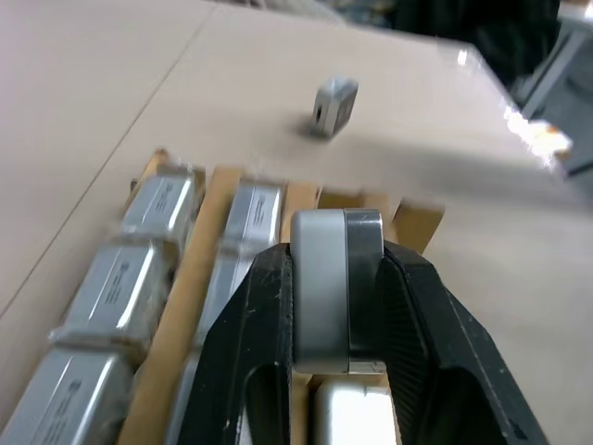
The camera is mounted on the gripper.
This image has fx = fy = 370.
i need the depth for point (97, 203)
23.3 cm

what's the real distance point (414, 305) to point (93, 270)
13.0 cm

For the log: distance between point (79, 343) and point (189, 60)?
35.0 cm

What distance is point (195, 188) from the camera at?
19.7 cm

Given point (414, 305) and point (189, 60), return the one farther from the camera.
point (189, 60)

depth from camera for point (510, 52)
74.8 cm

